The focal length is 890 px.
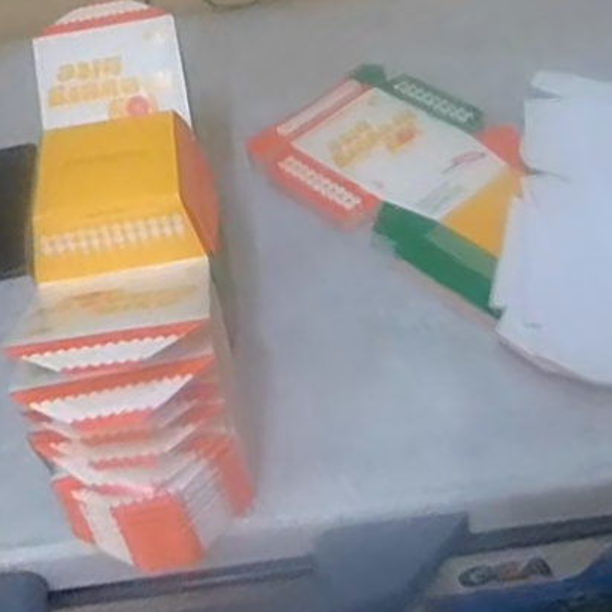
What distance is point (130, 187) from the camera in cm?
54.6

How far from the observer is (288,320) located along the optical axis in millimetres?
648

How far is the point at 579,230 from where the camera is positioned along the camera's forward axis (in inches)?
25.49

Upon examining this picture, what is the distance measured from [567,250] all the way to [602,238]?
0.029 m

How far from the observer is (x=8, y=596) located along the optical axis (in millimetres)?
564

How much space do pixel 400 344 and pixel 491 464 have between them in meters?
0.096

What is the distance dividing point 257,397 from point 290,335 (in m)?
0.056

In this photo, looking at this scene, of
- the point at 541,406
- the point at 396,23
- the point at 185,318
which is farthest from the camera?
the point at 396,23

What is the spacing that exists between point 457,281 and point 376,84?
259mm

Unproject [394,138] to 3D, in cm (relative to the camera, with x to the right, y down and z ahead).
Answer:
(7.6, -14.3, 74.5)

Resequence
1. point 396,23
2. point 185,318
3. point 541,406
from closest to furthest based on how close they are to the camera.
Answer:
point 185,318 → point 541,406 → point 396,23

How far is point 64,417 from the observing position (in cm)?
45.5

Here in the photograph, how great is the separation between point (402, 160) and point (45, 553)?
15.44 inches

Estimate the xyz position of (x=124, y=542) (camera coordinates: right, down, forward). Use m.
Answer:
(-0.104, 0.131, 0.531)

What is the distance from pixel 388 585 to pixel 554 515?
0.113 metres

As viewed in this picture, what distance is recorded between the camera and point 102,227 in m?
0.534

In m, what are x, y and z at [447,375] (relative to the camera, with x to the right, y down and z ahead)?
(0.091, 0.042, 0.596)

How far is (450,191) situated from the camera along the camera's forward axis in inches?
27.54

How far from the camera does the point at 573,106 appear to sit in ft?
2.406

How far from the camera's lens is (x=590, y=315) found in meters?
0.599

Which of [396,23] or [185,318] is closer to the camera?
[185,318]

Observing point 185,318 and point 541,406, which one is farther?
point 541,406
